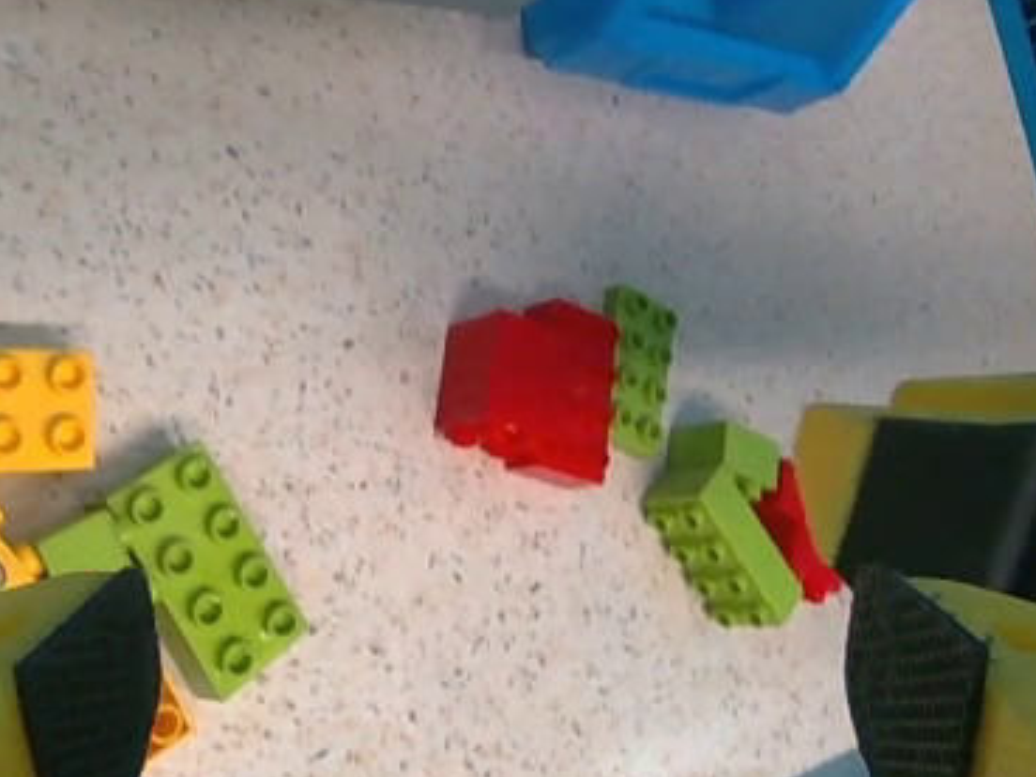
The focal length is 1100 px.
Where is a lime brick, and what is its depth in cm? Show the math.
Position in the image: (229, 617)
Edges: (146, 476), (257, 672)
Size in the image = √((257 − 146)² + (672 − 476)²) = 225 px
Physical size ≈ 6.1 cm
Distance from the camera = focal length × physical size / size in the image = 1100 × 6.1 / 225 = 29.8 cm
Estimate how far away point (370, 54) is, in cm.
40.7
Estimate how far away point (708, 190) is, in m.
0.508
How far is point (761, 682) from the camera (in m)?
0.444
